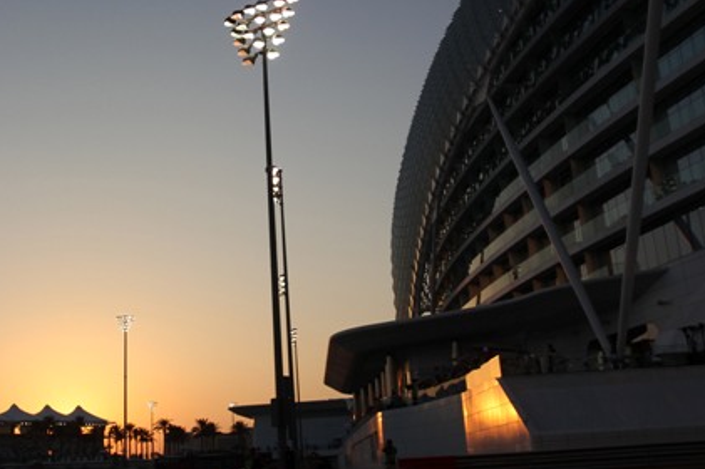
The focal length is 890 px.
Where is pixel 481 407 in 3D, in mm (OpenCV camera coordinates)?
(5121, 6919, 36182)

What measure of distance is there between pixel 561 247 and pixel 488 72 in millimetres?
21486

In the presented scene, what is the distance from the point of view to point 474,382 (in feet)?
124

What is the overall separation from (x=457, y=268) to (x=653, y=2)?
1778 inches

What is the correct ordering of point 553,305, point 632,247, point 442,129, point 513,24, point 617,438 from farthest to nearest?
point 442,129 > point 513,24 > point 553,305 > point 632,247 > point 617,438

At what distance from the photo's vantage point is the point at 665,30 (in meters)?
42.4

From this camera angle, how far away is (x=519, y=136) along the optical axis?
186 ft

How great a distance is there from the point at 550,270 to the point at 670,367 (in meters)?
20.0

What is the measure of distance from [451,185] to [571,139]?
24.3 metres

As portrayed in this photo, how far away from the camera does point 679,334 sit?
3675cm

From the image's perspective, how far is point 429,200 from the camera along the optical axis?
79170 mm

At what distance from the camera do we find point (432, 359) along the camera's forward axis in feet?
184

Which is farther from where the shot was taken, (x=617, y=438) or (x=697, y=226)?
(x=697, y=226)

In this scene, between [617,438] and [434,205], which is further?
[434,205]

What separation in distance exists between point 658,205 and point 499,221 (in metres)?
21.0

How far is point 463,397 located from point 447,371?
1204 centimetres

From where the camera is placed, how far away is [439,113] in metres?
70.1

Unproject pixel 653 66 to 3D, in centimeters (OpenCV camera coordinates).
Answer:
(1063, -597, 3236)

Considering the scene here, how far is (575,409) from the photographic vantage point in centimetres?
3263

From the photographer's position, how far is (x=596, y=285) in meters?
43.6

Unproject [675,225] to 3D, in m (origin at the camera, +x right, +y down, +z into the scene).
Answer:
(14.65, -0.43, 41.77)

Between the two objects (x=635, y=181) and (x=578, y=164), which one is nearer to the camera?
(x=635, y=181)

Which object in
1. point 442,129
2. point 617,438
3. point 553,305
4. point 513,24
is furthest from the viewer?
point 442,129
